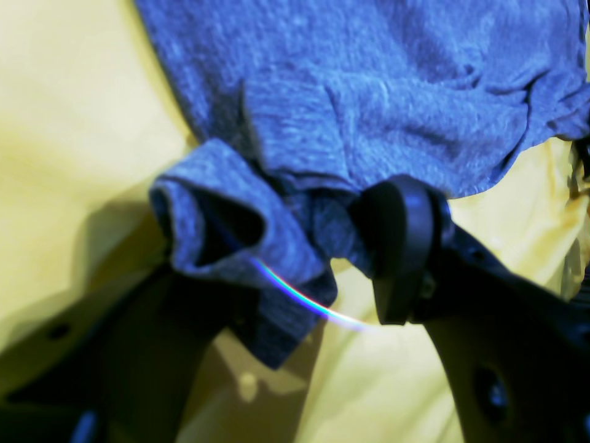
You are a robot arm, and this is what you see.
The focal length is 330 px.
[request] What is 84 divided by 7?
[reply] 84 divided by 7 is 12.
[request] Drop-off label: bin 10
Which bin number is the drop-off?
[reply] Bin 10
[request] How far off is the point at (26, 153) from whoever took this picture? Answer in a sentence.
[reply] It's 9.6cm away.
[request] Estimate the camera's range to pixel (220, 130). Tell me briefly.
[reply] Estimated at 11.3cm.
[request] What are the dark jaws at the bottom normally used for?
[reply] They are normally used for gripping and picking things up.
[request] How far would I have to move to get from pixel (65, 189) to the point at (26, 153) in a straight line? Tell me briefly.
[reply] Close to 1.2cm.
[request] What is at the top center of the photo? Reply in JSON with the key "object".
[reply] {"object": "blue fabric"}
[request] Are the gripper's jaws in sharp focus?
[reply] No, the dark jaws near the bottom look blurry.
